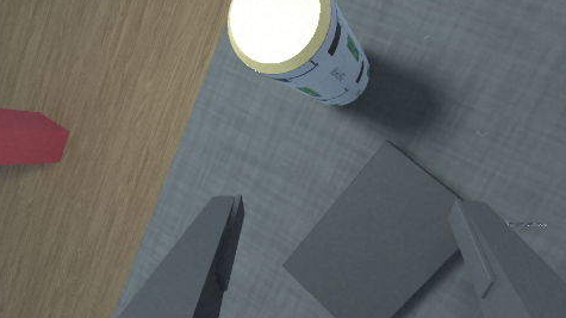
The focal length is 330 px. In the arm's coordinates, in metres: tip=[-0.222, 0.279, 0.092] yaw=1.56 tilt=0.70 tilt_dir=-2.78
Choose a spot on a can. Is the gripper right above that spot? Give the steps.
Can: pixel (297, 33)
Going straight down, the gripper lands at: (387, 172)
Error right in the image ≈ -0.033 m
Error up in the image ≈ 0.070 m
Image right, in the arm's axes = (cos(yaw), sin(yaw)) = (cos(1.56), sin(1.56)) = (0.011, 1.000)
Image up, in the arm's axes = (-sin(yaw), cos(yaw)) = (-1.000, 0.011)
Move = error right * image right + error up * image up = -0.033 * (0.011, 1.000) + 0.070 * (-1.000, 0.011) = (-0.070, -0.032) m
New position = tip + move = (-0.222, 0.279) + (-0.070, -0.032) = (-0.292, 0.247) m
Length of the move = sqrt((-0.070)^2 + (-0.032)^2) = 0.077 m
Lined up (within 0.02 m)? 0.077 >= 0.02, so no
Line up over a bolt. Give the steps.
Bolt: pixel (527, 224)
Going straight down, the gripper lands at: (387, 172)
Error right in the image ≈ 0.096 m
Error up in the image ≈ -0.034 m
Image right, in the arm's axes = (cos(yaw), sin(yaw)) = (cos(1.56), sin(1.56)) = (0.011, 1.000)
Image up, in the arm's axes = (-sin(yaw), cos(yaw)) = (-1.000, 0.011)
Move = error right * image right + error up * image up = 0.096 * (0.011, 1.000) + (-0.034) * (-1.000, 0.011) = (0.035, 0.096) m
New position = tip + move = (-0.222, 0.279) + (0.035, 0.096) = (-0.187, 0.375) m
Length of the move = sqrt(0.035^2 + 0.096^2) = 0.102 m
Lined up to begin with (within 0.02 m)? 0.102 >= 0.02, so no
